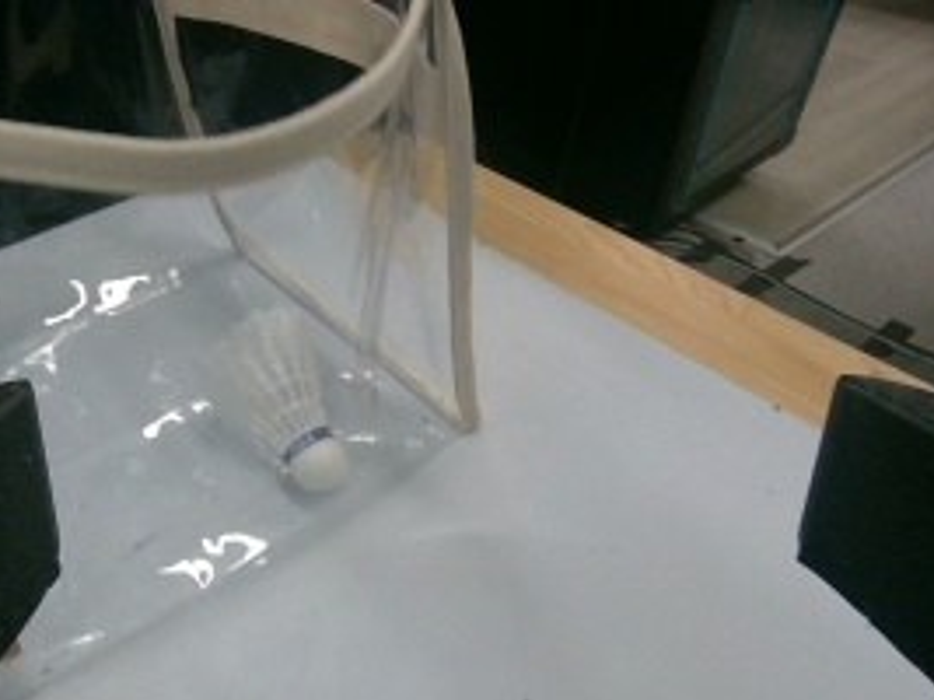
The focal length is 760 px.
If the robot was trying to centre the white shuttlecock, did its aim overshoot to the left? No
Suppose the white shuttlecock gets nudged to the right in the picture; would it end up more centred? Yes
